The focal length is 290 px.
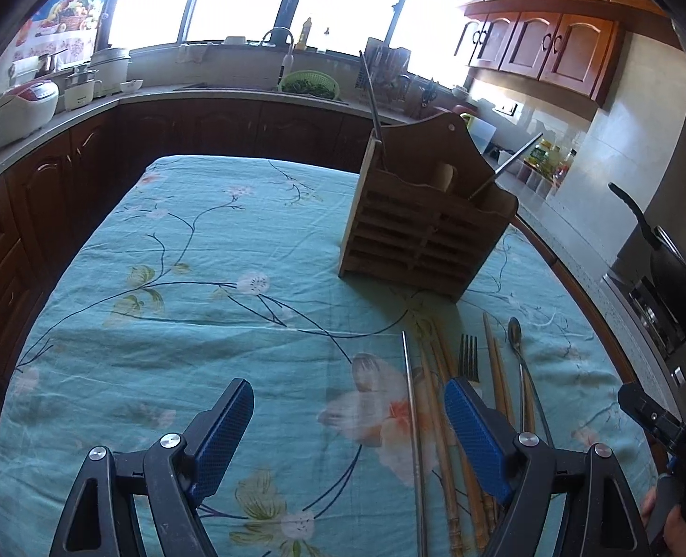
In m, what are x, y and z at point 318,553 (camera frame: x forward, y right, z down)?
(0.111, -0.015, 0.158)

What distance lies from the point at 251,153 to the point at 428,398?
49.36 inches

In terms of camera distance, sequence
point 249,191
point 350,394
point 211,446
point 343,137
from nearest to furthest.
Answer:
point 211,446, point 350,394, point 249,191, point 343,137

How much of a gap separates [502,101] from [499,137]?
10.62 inches

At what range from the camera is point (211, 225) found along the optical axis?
1.035 feet

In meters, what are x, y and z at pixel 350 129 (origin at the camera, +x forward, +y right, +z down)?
(1.156, 0.032, -0.656)

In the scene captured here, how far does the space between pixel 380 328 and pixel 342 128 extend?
3.713 feet

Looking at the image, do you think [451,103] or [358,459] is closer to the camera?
[358,459]

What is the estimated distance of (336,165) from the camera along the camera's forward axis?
1270 mm

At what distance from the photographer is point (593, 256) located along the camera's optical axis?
0.571 metres

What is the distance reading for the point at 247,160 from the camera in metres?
0.474

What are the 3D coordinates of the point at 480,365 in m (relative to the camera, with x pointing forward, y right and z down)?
(0.259, 0.138, 0.085)

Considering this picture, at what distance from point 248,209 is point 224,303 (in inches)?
6.60

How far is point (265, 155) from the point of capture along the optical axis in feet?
3.908

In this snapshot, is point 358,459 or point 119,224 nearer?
point 358,459

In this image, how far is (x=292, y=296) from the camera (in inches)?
10.41

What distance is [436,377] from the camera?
0.773ft

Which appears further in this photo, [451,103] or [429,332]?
[451,103]

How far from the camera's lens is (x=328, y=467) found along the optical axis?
15.8 centimetres

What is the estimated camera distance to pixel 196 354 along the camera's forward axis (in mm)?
193

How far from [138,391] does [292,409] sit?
113mm

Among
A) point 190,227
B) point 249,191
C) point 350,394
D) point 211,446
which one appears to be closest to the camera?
point 211,446

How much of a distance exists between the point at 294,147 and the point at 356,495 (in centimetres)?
128.2
